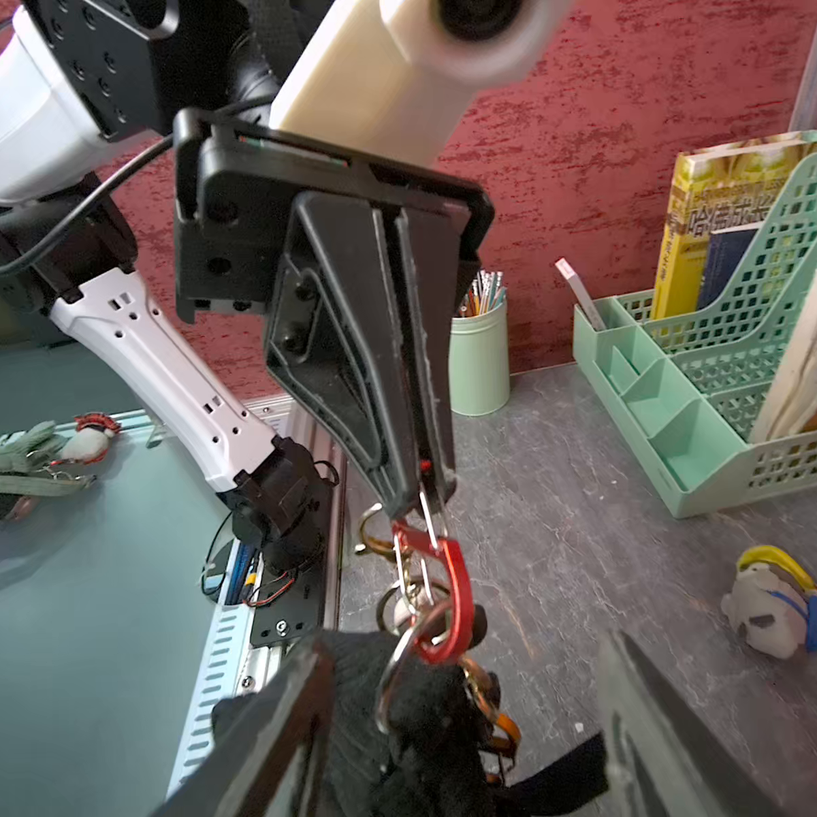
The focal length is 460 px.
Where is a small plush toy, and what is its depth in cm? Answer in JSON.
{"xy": [781, 609], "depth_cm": 38.2}
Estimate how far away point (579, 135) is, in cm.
61.7
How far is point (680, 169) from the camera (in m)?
0.593
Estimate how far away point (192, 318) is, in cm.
15.5
